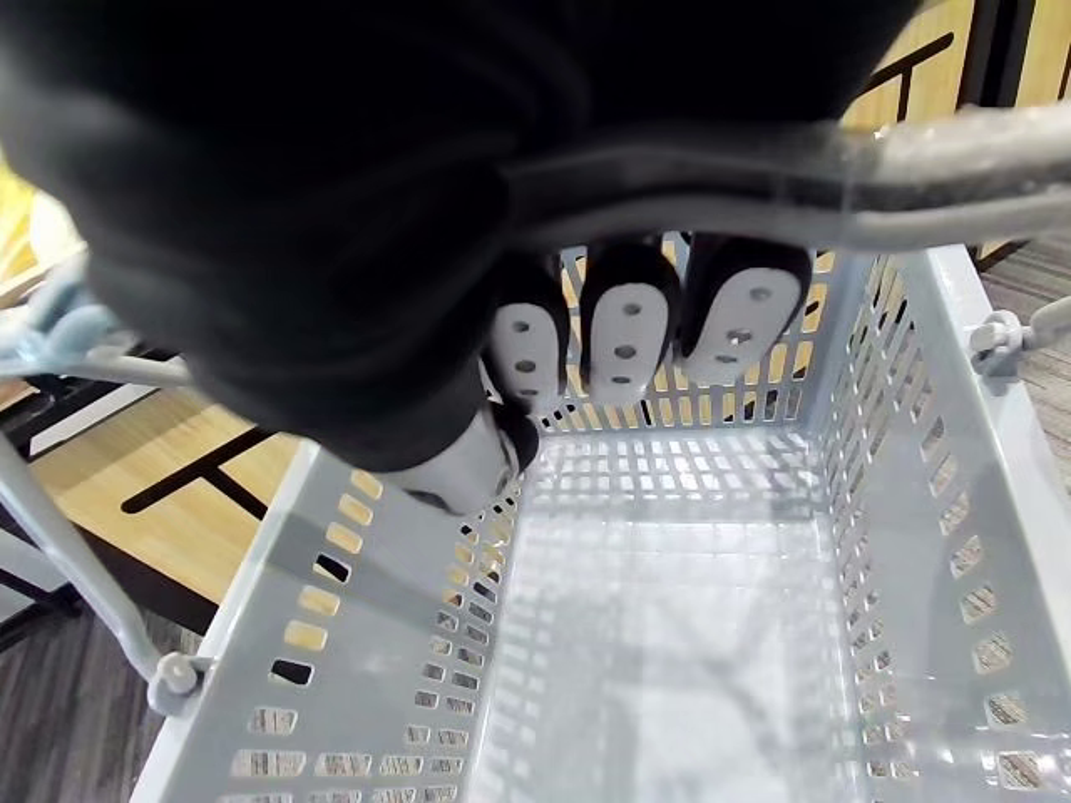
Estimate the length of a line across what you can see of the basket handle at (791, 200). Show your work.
Real span ~ 1.4 cm
Endpoints: (786, 133), (795, 245)
Span in pixels = sqrt((795 - 786)**2 + (245 - 133)**2) = 112 px
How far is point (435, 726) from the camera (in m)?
0.28
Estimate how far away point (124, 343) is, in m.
0.17
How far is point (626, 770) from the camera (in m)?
0.28
